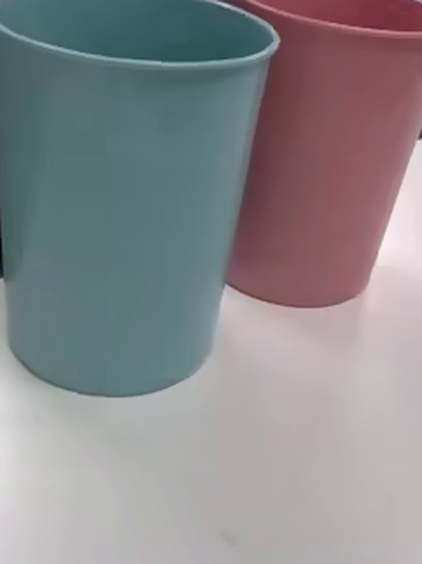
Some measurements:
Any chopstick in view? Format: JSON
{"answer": false}

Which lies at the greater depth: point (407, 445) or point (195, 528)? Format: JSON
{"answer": "point (407, 445)"}

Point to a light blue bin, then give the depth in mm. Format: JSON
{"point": [118, 179], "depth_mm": 352}

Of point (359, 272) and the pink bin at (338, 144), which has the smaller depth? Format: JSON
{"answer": "pink bin at (338, 144)"}

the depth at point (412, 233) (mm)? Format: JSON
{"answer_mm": 693}

